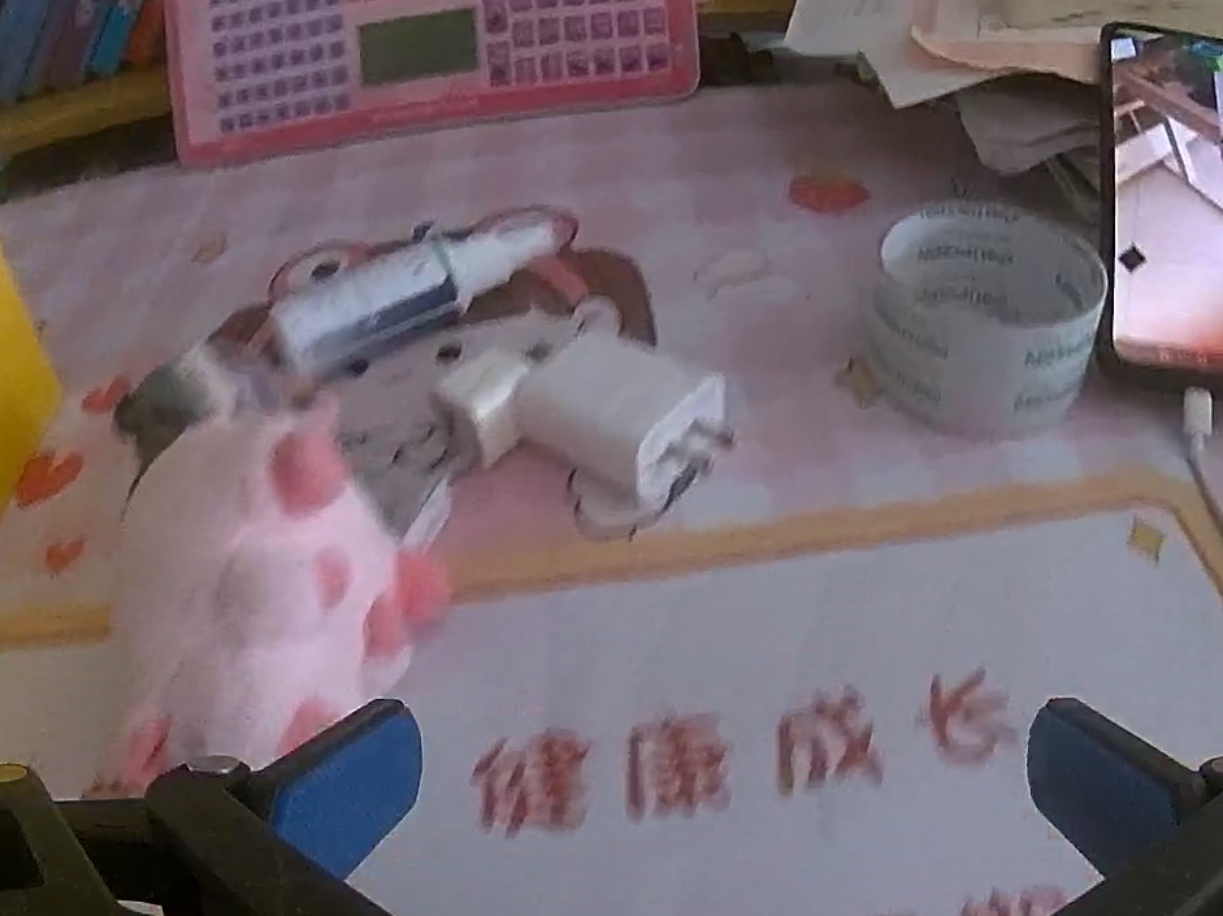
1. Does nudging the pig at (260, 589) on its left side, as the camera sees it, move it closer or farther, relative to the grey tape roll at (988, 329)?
Closer.
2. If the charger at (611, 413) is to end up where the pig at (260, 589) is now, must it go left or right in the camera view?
Left.
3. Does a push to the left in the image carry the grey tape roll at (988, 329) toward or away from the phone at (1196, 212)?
Away from.
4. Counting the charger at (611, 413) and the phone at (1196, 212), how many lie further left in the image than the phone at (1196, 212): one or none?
One.
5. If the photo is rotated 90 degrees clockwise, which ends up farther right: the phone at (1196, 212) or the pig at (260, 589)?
The phone.
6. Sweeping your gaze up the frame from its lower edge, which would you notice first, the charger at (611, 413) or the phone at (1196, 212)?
The charger.
